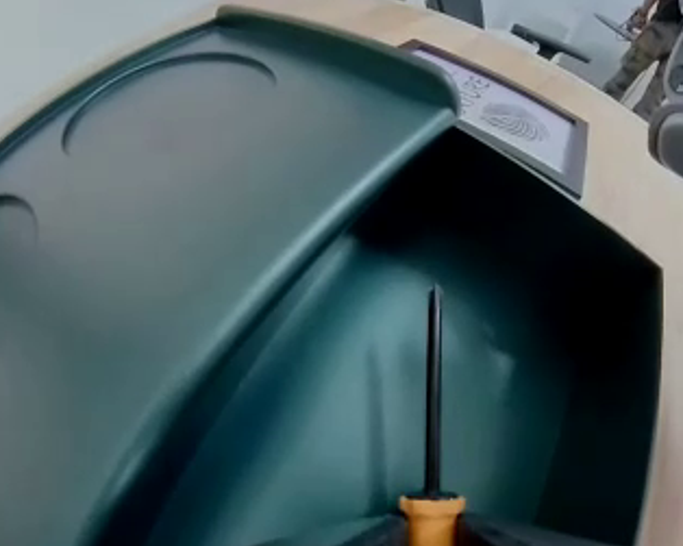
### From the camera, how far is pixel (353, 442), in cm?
11.3 centimetres

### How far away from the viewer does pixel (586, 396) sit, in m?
0.111 metres

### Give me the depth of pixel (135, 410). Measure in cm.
6.0 centimetres

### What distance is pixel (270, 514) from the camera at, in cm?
9.8 centimetres

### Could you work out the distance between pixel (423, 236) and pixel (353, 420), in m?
0.100 metres

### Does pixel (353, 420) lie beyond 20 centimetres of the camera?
no

